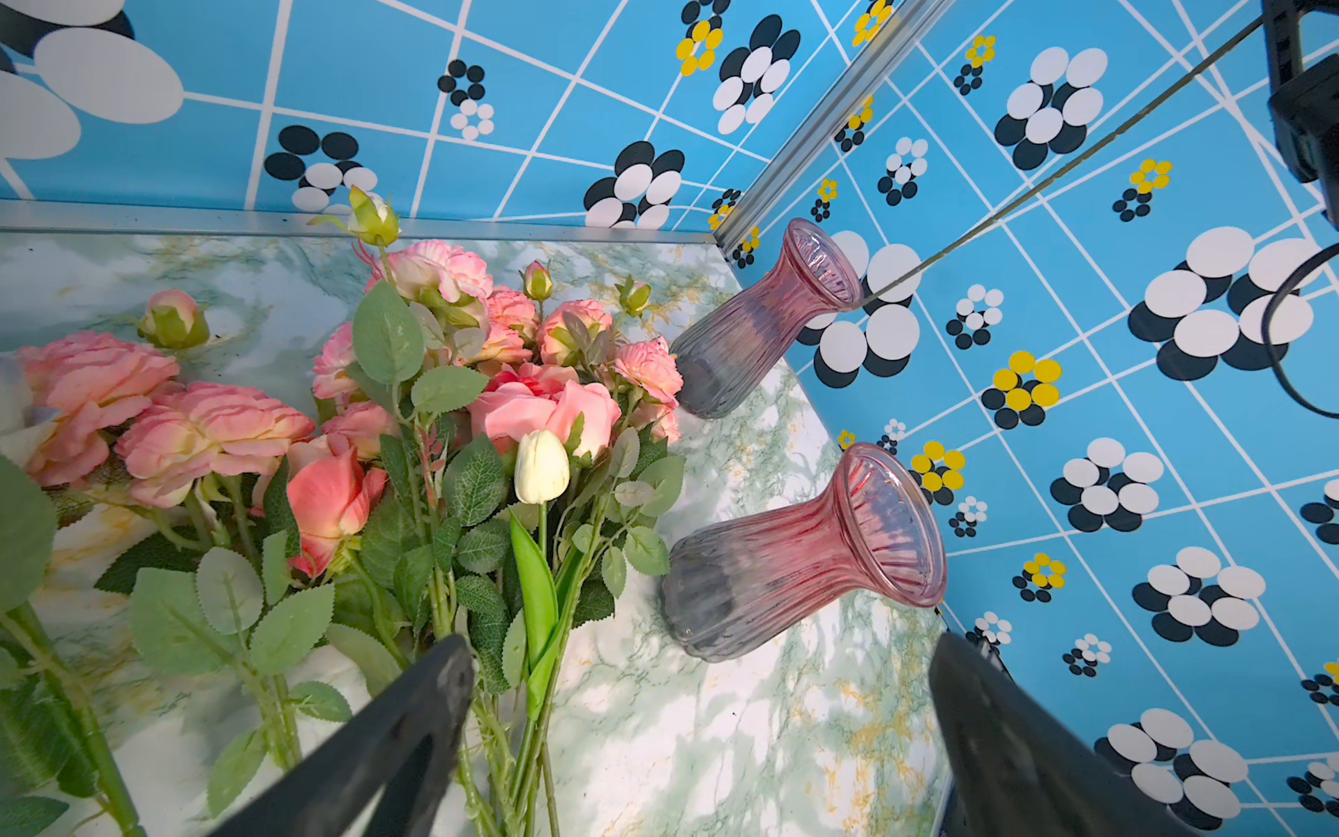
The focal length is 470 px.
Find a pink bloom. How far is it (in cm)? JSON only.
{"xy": [220, 428], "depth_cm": 23.8}
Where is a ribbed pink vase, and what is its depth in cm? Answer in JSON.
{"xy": [755, 570], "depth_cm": 33.4}
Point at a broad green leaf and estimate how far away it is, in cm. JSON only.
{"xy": [295, 623], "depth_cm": 24.2}
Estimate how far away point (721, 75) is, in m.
0.546
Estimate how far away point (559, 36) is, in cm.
41.2
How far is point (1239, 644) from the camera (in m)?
0.525
